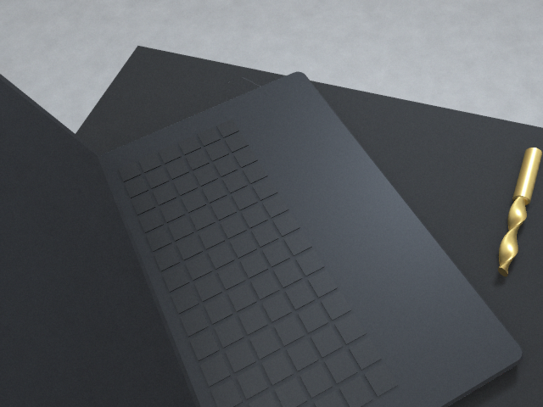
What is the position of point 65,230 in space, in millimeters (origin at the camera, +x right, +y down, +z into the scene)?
(-123, 16, 286)

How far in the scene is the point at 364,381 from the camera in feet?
1.035

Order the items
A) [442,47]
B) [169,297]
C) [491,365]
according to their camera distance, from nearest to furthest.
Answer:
[491,365] < [169,297] < [442,47]

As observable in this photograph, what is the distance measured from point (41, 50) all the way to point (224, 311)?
1.645m

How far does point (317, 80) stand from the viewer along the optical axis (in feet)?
4.891

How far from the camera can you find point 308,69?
1.517 meters

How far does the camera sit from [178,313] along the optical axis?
34.9 centimetres

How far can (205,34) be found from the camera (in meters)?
1.644

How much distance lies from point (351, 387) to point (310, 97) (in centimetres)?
25.8

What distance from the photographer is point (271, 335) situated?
33.5 cm

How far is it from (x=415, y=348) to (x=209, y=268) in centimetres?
15.8

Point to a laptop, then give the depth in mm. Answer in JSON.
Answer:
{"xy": [226, 268], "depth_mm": 364}

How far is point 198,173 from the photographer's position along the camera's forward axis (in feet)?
1.352

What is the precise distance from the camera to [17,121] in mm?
312

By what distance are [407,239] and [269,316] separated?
120 mm

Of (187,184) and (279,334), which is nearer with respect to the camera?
(279,334)

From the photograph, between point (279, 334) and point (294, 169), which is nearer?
point (279, 334)

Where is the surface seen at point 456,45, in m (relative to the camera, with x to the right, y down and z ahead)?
(0.588, -0.502, 1.520)
